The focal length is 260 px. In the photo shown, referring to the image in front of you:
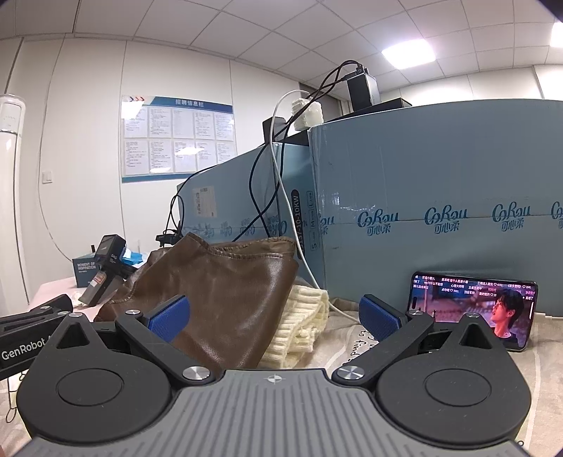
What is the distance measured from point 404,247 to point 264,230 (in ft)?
0.773

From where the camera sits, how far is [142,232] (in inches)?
75.77

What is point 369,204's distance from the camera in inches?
12.06

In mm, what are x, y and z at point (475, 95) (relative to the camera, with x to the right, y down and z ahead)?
(2722, -1865, 2359)

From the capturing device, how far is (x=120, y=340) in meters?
0.077

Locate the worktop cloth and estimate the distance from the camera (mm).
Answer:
[344,343], 256 mm

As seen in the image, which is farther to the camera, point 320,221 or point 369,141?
point 320,221

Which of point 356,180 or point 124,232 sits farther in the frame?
point 124,232

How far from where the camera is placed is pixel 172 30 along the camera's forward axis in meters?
1.707

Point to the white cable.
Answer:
(286,197)

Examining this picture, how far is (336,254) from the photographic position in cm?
34.2

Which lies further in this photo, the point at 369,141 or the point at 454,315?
the point at 369,141

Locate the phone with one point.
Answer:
(471,308)

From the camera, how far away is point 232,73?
2456 millimetres

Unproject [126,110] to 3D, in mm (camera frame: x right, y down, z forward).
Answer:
(-1218, -1023, 1768)

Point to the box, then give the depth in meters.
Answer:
[422, 176], 0.261 meters

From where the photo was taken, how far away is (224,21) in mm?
1753

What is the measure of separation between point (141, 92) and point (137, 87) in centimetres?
6.6

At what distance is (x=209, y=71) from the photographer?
226.9cm

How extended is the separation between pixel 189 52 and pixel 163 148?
1109 mm

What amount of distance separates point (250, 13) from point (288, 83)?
4.676 feet
